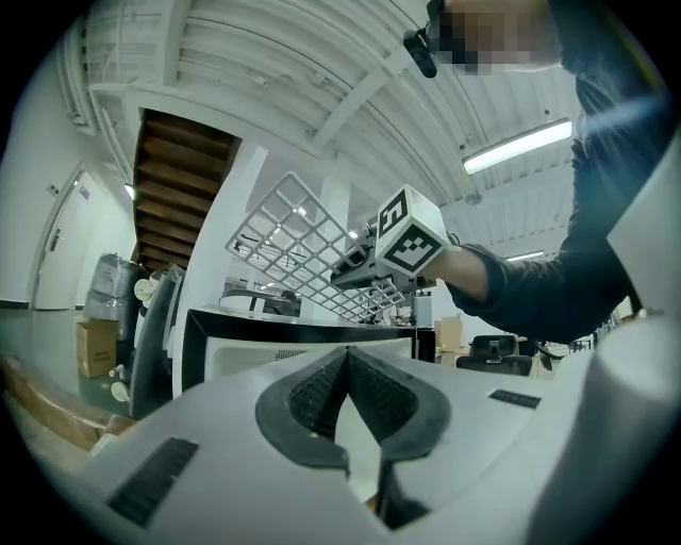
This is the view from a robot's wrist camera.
Query: Checking: how far is the spot at (242, 153) from my camera right now (feet)? A rough figure will do.
Result: 4 feet
Query: camera distance: the spot at (395, 128) less than the spot at (206, 244)?
Result: nope
Query: How long would a straight line from the spot at (289, 307) to the spot at (206, 244) be (feet)? A rough figure will do.
Result: 3 feet
